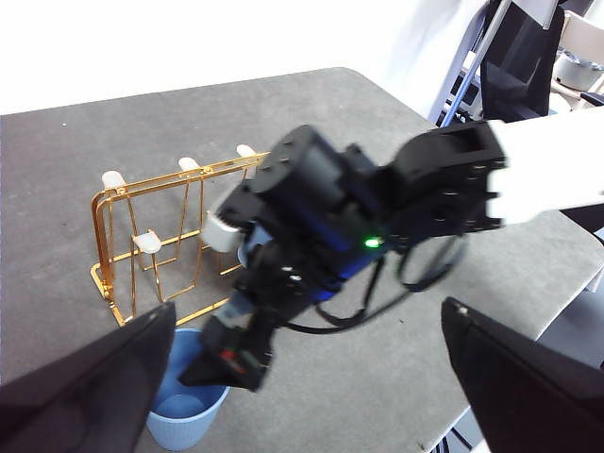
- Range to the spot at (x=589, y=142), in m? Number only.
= 0.272
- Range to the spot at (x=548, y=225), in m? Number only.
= 0.834
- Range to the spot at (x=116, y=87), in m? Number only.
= 0.817
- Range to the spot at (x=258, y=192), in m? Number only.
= 0.278
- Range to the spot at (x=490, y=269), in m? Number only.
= 0.708
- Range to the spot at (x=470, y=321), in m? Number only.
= 0.113
